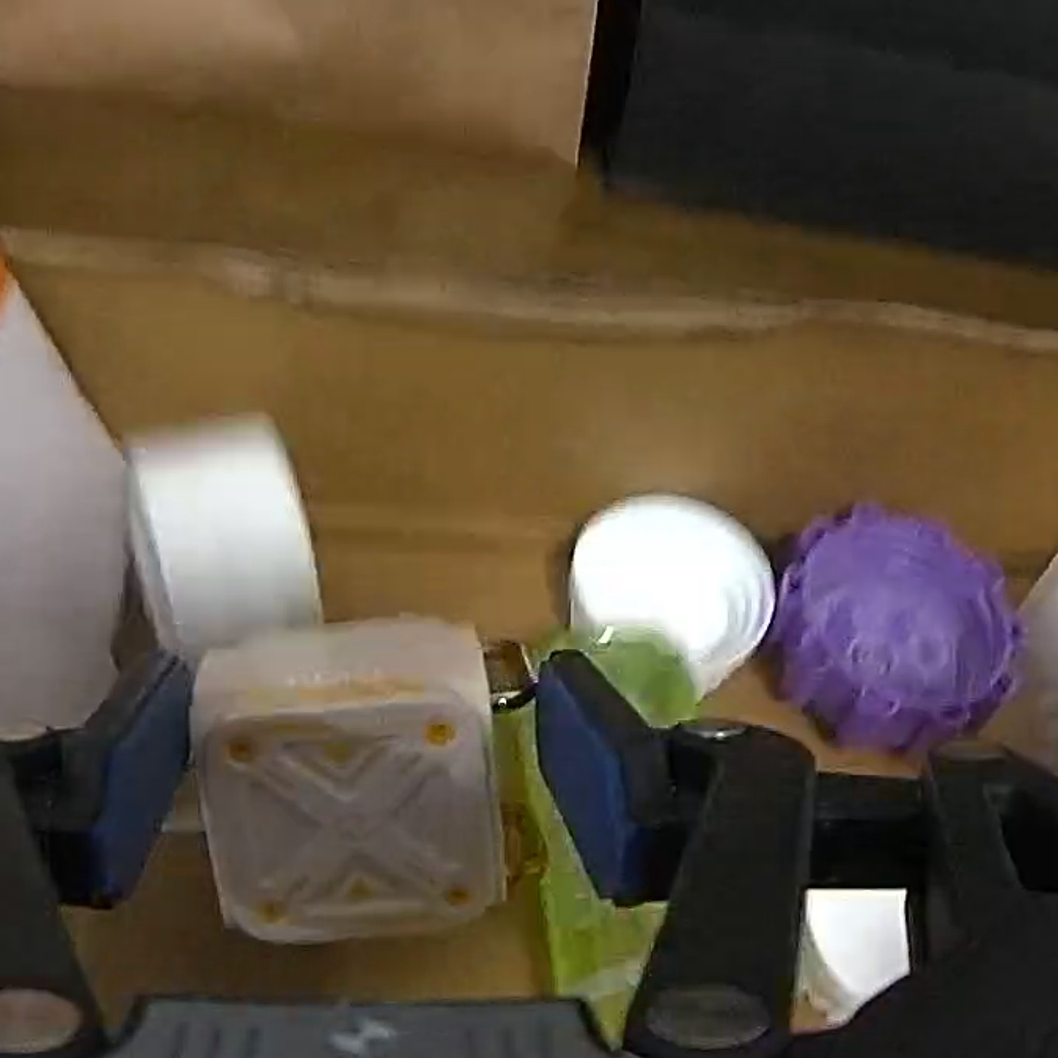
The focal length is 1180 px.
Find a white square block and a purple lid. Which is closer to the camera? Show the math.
White square block: at (343, 750), depth ≈ 13.2 cm
Purple lid: at (893, 635), depth ≈ 20.7 cm
Compare the depths: 13.2 < 20.7
Closer: white square block
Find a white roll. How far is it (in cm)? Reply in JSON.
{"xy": [220, 544], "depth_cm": 19.0}
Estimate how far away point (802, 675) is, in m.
0.209
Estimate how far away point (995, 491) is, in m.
0.229
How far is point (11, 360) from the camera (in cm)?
19.4
